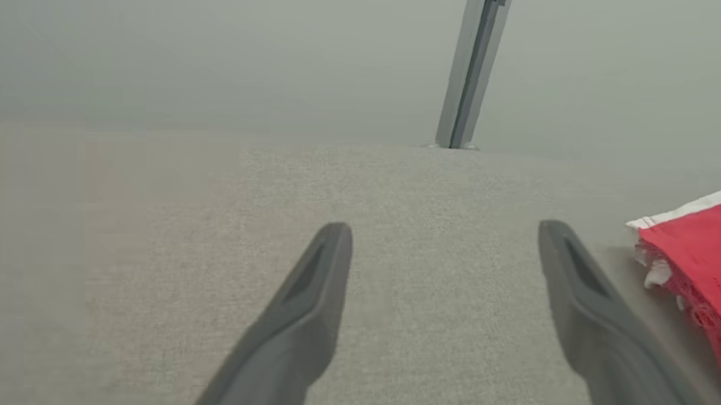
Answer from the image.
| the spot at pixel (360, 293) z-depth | 252 millimeters |
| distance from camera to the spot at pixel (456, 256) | 287 millimeters |
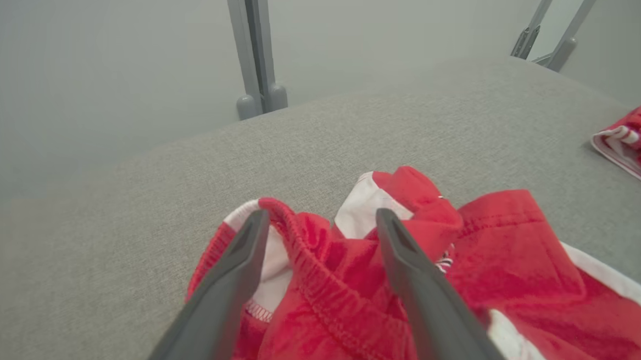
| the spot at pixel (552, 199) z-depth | 218 millimeters |
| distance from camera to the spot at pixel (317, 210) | 198 millimeters |
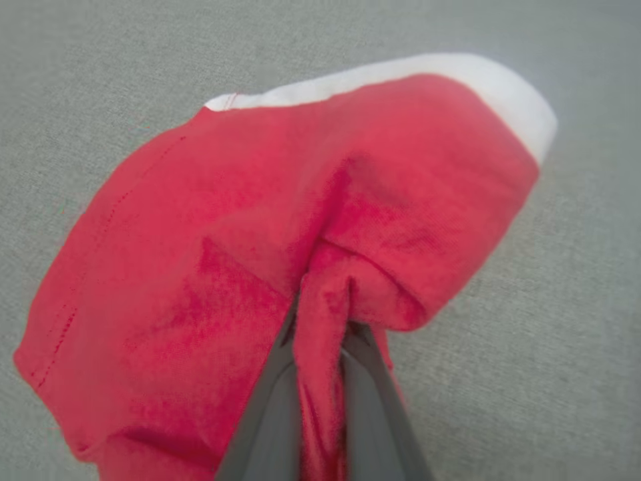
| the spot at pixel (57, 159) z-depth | 210 millimeters |
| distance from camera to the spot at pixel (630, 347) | 124 millimeters |
